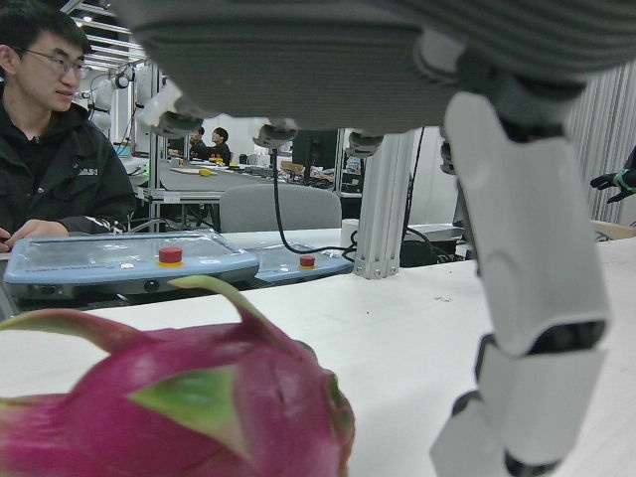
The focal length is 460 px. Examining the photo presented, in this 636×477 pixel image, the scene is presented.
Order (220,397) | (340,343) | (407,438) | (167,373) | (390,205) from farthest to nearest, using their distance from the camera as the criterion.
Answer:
1. (390,205)
2. (340,343)
3. (407,438)
4. (167,373)
5. (220,397)

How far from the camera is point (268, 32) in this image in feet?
0.26

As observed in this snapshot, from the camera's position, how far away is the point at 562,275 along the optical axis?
0.07m

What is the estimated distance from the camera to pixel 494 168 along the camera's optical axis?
0.07 m

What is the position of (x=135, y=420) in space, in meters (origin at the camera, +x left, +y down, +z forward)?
(0.061, 0.061, 0.151)

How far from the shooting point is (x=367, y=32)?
3.15 inches

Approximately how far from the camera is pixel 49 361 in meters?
0.35

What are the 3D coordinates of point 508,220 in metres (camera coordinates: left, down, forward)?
(-0.030, -0.003, 0.073)

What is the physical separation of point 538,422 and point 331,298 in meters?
0.48

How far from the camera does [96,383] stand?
0.552ft

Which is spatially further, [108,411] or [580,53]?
[108,411]

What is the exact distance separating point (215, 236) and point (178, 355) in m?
0.61

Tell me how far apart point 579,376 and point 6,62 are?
1.21 meters

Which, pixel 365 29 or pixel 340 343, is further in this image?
pixel 340 343

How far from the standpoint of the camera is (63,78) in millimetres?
1002

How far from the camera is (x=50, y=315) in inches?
6.99

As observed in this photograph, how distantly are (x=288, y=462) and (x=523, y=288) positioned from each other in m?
0.12
